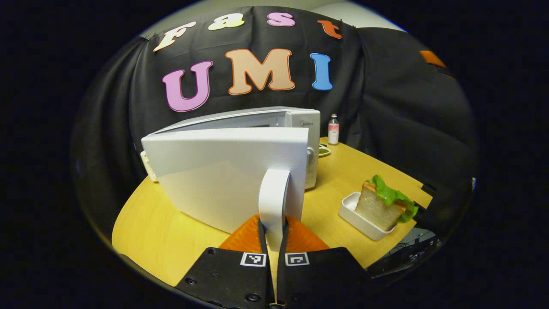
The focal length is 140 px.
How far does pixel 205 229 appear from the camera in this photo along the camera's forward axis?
0.821ft

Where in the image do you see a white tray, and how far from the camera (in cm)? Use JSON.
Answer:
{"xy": [356, 214], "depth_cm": 21.0}

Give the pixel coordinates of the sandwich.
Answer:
(381,206)

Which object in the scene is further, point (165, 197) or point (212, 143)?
point (165, 197)

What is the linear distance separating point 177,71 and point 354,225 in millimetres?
998

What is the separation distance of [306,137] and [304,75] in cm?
73.5

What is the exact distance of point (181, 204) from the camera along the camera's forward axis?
0.772ft

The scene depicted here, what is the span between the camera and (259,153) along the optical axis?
11.9 centimetres

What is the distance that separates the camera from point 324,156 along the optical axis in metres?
0.58

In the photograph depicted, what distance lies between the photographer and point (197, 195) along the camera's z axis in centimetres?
18.3

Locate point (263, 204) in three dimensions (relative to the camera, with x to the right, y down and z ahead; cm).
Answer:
(-0.9, 4.2, 10.3)

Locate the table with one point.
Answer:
(162,232)

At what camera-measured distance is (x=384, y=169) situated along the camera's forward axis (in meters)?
0.42

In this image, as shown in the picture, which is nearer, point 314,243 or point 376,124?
point 314,243

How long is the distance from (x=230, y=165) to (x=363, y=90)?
1.00 meters

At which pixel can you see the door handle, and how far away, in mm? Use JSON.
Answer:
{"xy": [275, 195], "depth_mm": 104}

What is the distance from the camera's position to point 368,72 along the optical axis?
55.1cm

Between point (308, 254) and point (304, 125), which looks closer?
point (308, 254)

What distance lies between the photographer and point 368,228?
184 millimetres

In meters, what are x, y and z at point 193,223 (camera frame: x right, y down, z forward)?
(-0.206, 0.187, 0.264)

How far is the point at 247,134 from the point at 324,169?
1.374ft

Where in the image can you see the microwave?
[300,125]
